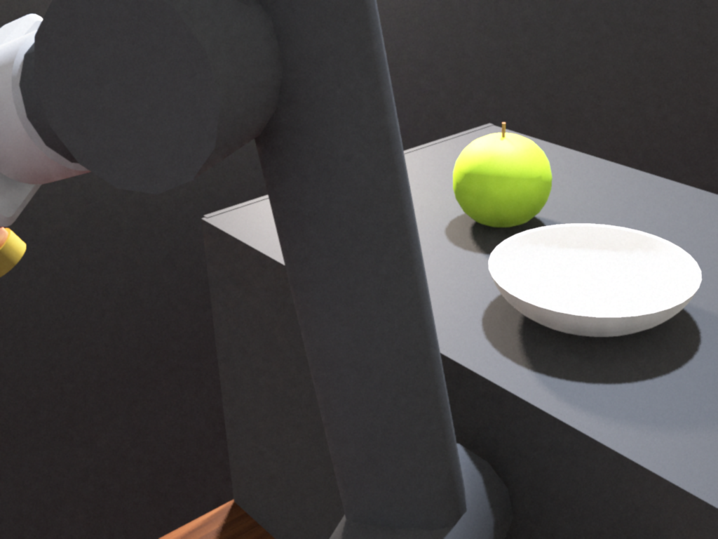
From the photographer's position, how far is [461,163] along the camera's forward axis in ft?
2.243

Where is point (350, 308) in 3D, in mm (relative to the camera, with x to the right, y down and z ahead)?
(-4, 17, 432)

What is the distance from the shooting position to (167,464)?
1.058m

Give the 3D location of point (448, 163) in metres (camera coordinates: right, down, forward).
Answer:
(0.074, -0.088, 0.822)

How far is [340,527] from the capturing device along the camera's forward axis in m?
0.503

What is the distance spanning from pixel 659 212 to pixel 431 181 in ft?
0.581

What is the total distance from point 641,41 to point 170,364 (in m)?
0.792

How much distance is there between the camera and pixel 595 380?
0.525m

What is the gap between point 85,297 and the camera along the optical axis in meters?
0.926

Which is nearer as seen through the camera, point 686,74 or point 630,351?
point 630,351

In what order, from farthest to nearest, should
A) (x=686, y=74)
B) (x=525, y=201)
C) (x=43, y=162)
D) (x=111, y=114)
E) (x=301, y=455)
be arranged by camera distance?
(x=686, y=74) > (x=301, y=455) > (x=525, y=201) > (x=43, y=162) > (x=111, y=114)

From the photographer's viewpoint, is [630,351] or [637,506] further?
[630,351]

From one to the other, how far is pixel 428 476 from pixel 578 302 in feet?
0.574

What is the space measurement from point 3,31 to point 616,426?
35.9cm

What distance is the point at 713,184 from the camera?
1.617 m

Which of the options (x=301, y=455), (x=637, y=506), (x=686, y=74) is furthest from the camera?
(x=686, y=74)

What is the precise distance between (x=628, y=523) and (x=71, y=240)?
0.592 meters

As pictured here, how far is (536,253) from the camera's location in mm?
624

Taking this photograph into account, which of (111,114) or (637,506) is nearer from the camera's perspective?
(111,114)

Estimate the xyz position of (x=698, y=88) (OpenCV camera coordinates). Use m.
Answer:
(0.513, -0.274, 1.492)

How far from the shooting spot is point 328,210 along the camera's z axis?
16.30 inches

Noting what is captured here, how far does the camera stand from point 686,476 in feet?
1.482

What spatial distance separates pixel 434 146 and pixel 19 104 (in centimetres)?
48.8
